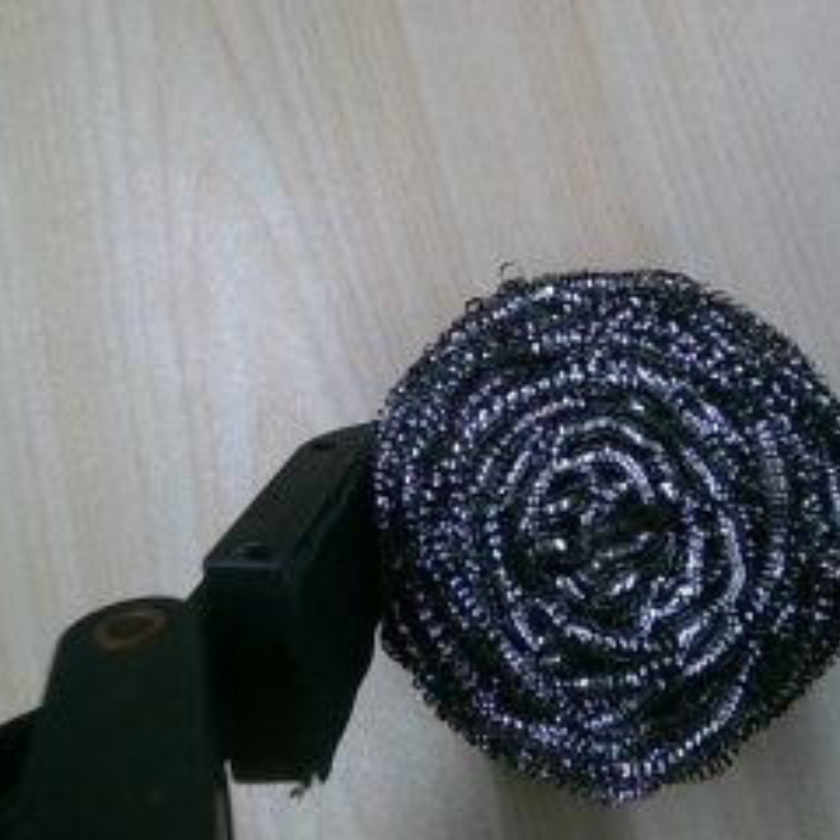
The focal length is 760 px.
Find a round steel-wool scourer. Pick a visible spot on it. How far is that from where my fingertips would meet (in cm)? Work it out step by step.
Where the fingertips would meet: at (590, 463), depth ≈ 11.2 cm
Round steel-wool scourer: at (628, 484), depth ≈ 6.6 cm
Forward = object depth - fingertip depth = 6.6 - 11.2 = -4.6 cm
Right of the fingertips ≈ 0.0 cm
Down from the fingertips ≈ -0.1 cm
Straight-line distance = √(forward² + right² + down²) = √((-4.6)² + 0.0² + (-0.1)²) = 4.6 cm
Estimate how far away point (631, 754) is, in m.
0.067
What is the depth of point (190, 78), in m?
0.132
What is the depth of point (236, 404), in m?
0.124
